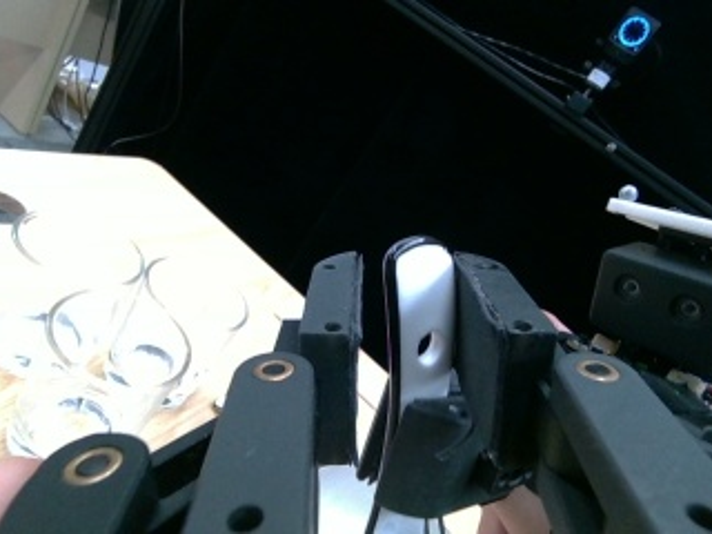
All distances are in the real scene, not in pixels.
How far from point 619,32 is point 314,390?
51.00 inches

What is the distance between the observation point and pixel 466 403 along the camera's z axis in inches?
3.57

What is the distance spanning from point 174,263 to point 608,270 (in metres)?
0.277

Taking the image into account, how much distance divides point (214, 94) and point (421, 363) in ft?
4.910

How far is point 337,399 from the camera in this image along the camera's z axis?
0.254 ft

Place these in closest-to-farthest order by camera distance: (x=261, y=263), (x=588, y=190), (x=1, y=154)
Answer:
(x=1, y=154) → (x=261, y=263) → (x=588, y=190)

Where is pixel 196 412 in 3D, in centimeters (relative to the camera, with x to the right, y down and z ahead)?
(-11.6, 10.7, 35.3)

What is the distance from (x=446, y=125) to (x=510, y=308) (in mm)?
1200

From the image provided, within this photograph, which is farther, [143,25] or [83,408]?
[143,25]

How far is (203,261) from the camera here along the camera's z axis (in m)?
0.520

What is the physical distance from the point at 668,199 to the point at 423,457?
1195mm

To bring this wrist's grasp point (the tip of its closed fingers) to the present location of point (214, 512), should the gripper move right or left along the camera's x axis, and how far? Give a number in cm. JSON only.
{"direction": "left", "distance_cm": 2.6}

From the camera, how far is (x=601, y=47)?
3.618 ft

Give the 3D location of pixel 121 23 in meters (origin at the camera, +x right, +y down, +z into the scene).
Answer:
(-0.676, -0.702, 1.382)

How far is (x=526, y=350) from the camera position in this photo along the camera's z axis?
0.073 m

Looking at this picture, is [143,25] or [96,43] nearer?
[143,25]

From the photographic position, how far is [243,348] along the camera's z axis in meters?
0.443

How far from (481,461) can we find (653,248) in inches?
4.42

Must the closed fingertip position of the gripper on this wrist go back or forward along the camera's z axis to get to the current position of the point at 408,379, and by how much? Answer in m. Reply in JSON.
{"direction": "back", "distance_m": 0.026}

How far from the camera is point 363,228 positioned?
4.331ft

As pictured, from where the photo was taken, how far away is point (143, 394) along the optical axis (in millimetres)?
240

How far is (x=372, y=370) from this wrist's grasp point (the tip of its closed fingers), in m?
0.444

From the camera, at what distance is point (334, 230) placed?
135.3 centimetres

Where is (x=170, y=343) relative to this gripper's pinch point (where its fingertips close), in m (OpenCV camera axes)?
(-0.121, 0.039, 0.172)

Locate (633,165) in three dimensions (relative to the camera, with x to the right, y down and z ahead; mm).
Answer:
(624, -228, 1073)

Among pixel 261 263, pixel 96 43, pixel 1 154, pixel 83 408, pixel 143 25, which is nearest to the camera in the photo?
pixel 83 408

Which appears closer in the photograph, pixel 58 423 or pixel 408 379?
pixel 408 379
